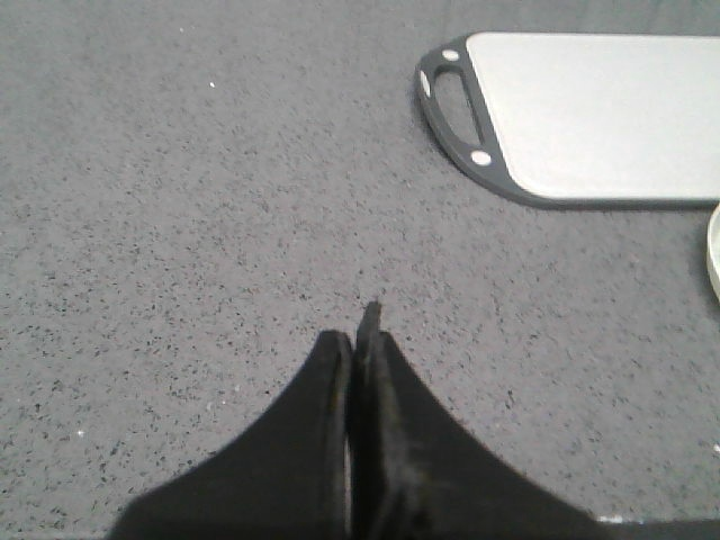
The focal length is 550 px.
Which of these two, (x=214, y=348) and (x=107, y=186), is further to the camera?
(x=107, y=186)

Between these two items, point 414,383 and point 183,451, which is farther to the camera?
point 183,451

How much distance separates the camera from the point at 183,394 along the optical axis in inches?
11.24

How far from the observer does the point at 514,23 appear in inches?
23.29

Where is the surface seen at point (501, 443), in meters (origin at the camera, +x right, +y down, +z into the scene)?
(0.069, 0.098, 0.275)

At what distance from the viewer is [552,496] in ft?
0.210

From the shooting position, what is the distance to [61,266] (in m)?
0.340

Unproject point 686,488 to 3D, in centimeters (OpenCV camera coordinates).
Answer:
(15.5, 11.6, 26.4)

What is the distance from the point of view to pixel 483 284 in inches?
13.57

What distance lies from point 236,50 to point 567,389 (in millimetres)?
416

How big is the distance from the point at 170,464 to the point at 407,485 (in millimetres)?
230

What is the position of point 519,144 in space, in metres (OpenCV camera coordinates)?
(0.124, -0.079, 0.436)

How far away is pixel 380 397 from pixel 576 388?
0.784 ft

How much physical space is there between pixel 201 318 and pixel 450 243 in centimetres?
16.5

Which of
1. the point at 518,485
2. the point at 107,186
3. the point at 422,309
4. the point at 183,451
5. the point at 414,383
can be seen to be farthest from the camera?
the point at 107,186

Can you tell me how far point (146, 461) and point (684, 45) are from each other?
602mm

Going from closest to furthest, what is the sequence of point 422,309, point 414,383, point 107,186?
point 414,383 < point 422,309 < point 107,186

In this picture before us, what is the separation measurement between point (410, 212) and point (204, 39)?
0.296m

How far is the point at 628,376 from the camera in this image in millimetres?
305

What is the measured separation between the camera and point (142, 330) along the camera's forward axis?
1.020ft

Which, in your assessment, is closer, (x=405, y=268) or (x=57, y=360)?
(x=57, y=360)

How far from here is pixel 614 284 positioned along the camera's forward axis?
34.9 centimetres

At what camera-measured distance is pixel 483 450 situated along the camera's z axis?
0.076m
